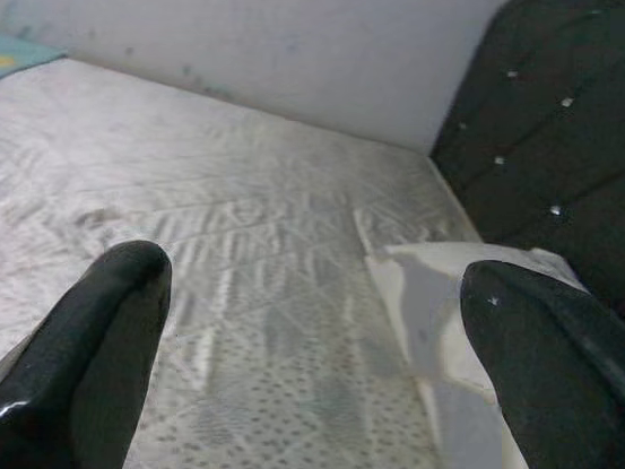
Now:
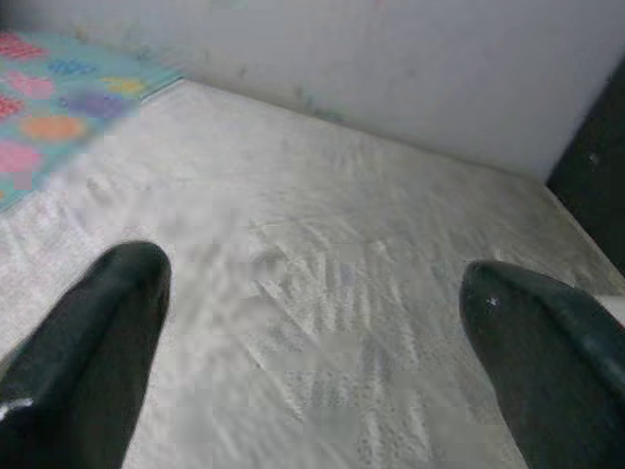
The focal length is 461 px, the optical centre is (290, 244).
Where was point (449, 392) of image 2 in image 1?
[250, 330]
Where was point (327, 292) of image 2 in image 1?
hidden
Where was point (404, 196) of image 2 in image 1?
[273, 163]
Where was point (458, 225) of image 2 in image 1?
[322, 189]
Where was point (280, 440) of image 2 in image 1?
hidden
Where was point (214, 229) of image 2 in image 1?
[45, 191]
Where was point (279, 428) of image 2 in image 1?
hidden
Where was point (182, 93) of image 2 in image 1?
[60, 70]
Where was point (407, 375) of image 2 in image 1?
[210, 316]
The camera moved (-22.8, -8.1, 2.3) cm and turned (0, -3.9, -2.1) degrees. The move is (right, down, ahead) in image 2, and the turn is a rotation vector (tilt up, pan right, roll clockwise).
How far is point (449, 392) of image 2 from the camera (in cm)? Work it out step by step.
Match in image 1: (250, 330)
Lens distortion: small
Corrected for the turn = (250, 330) rotated by (0, 3.9, 2.1) degrees = (278, 329)
Disparity in x = 278 − 449 = -171 px
Pixels from centre = 278 − 290 = -12 px
Depth = (focal length × move right − pixels from centre × move ahead) ÷ disparity = (461 × (-22.8) − (-12) × 2.3) ÷ (-171) = (-10510.8 − (-27.6)) ÷ (-171) = -10483.2 ÷ (-171) = 61.3 cm
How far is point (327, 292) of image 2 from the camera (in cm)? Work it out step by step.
Match in image 1: hidden, so can't triangulate
Depth by eye ≈ 72.1 cm
